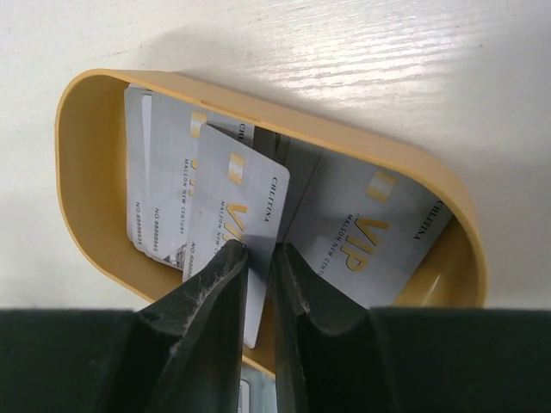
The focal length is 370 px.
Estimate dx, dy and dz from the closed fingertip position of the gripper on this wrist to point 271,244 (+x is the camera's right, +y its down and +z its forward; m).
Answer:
(0.005, -0.003, -0.011)

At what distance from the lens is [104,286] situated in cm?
26.3

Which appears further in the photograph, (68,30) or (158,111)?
(68,30)

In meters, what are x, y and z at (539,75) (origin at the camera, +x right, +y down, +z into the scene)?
(0.087, -0.043, 0.123)

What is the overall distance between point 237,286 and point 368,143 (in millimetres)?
68

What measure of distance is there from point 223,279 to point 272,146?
7.6 cm

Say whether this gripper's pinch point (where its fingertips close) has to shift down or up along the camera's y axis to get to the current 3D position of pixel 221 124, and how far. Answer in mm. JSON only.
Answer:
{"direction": "up", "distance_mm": 52}

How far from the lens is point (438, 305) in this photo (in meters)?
0.152

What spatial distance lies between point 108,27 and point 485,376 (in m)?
0.226

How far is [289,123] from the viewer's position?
0.135 meters

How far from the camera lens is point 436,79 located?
13.6 centimetres

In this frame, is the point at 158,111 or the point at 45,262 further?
the point at 45,262

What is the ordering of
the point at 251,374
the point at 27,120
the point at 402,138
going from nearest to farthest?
the point at 402,138 < the point at 251,374 < the point at 27,120

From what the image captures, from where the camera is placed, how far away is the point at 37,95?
23.7cm

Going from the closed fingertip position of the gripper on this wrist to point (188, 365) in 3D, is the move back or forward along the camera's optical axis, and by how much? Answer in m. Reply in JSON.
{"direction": "back", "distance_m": 0.100}

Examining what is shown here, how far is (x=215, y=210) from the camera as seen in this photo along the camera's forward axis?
159 millimetres

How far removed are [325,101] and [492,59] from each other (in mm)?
61

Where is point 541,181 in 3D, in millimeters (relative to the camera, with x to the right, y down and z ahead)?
(93, -9, 131)

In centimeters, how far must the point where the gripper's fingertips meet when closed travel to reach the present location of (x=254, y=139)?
4.6

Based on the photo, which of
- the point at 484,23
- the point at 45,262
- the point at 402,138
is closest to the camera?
the point at 484,23

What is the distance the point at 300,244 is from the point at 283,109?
0.060 metres

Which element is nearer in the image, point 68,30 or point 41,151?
point 68,30

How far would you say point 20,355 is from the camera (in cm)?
3.1

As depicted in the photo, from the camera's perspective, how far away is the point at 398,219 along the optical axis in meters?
0.145

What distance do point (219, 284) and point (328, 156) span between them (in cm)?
7.5

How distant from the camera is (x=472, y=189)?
0.141 m

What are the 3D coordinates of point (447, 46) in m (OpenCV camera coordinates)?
(0.061, -0.057, 0.132)
